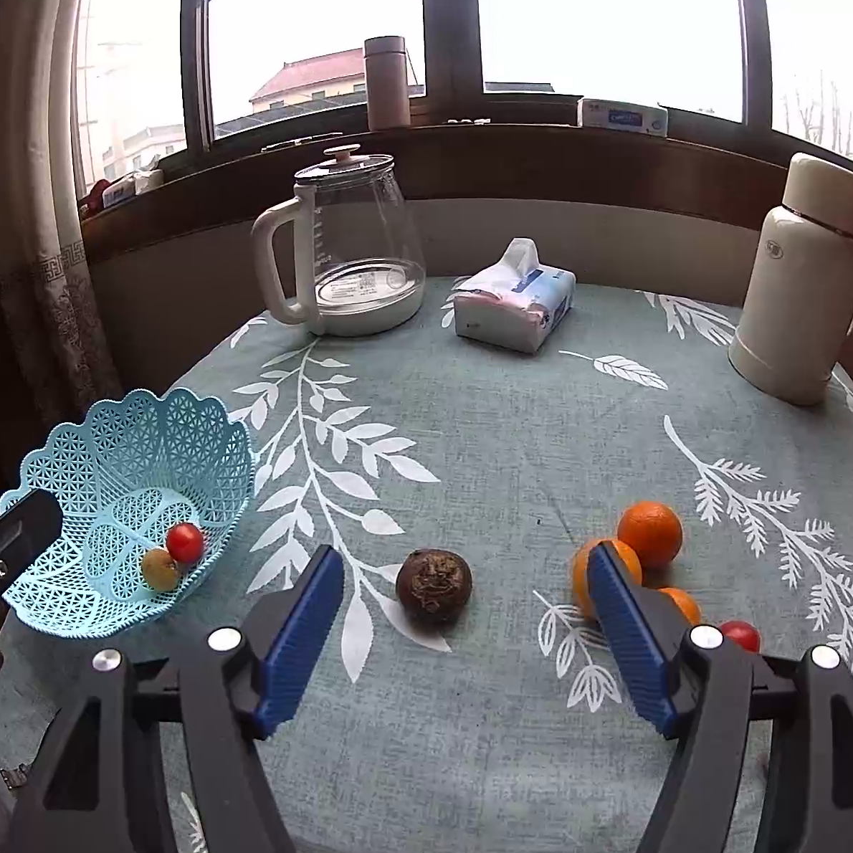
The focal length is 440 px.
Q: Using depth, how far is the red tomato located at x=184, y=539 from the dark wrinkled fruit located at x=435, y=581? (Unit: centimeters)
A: It comes to 16.0 cm.
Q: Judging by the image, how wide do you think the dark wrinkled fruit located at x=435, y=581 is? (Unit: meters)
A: Close to 0.039 m.
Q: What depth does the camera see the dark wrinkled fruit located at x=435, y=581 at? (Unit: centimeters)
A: Estimated at 21.4 cm.
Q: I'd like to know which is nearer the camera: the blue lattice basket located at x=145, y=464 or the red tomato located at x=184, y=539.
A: The red tomato.
